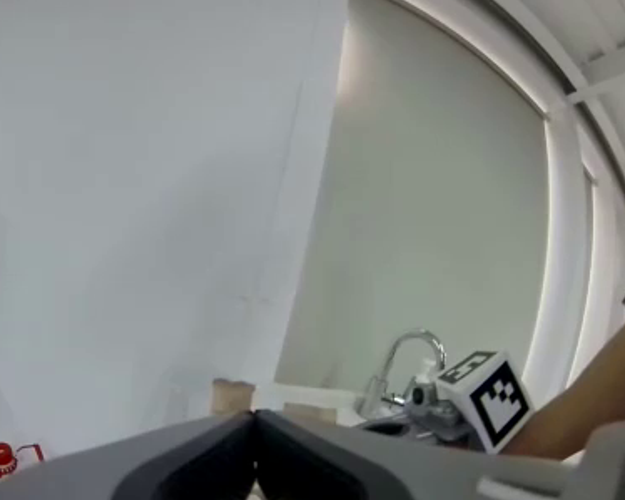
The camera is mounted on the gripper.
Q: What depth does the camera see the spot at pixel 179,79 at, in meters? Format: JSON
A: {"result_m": 0.538}
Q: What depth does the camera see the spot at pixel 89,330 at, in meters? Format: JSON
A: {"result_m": 0.413}
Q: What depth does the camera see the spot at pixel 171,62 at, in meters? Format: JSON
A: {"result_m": 0.534}
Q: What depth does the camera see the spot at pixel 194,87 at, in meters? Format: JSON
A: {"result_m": 0.549}
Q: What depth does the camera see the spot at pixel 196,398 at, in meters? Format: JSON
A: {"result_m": 0.440}
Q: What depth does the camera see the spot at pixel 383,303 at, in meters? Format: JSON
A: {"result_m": 0.854}
